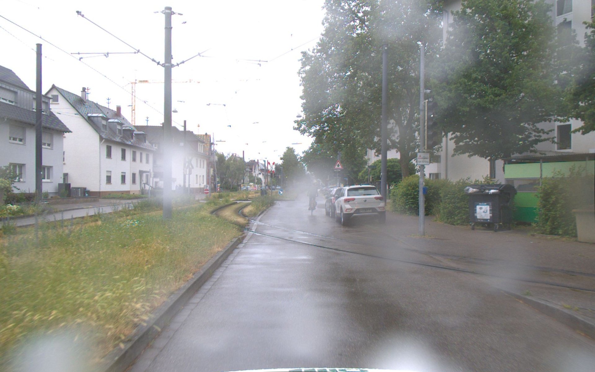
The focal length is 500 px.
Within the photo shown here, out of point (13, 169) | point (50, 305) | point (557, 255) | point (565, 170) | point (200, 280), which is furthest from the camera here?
point (13, 169)

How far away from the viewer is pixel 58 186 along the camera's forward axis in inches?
1752

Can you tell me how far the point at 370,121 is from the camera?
127ft

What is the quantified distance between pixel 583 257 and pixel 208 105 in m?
20.1

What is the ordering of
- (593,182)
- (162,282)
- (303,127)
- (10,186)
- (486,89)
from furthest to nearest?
(303,127), (10,186), (486,89), (593,182), (162,282)

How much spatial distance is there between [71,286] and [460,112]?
51.7ft

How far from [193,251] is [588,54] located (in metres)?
12.2

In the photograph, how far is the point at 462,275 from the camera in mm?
8450

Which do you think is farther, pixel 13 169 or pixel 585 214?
pixel 13 169

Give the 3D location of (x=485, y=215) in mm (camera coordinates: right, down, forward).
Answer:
(5777, 970, 15756)

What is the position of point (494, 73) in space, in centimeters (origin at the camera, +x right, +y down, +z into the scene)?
(736, -400, 1917)

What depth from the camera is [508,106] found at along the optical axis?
2075cm

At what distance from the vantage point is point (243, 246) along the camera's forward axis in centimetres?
1249

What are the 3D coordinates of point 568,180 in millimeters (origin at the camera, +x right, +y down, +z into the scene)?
(7348, -71, 13824)

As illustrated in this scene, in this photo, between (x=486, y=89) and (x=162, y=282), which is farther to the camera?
(x=486, y=89)

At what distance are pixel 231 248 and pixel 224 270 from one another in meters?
2.26

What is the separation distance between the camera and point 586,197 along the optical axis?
13.4m

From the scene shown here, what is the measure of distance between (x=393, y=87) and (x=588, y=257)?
1108 inches

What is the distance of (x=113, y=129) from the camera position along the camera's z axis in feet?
199

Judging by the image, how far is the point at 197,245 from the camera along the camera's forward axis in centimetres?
966

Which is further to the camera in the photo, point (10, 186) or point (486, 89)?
point (10, 186)

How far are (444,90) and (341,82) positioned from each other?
21.4 meters

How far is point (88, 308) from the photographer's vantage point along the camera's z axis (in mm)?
4810
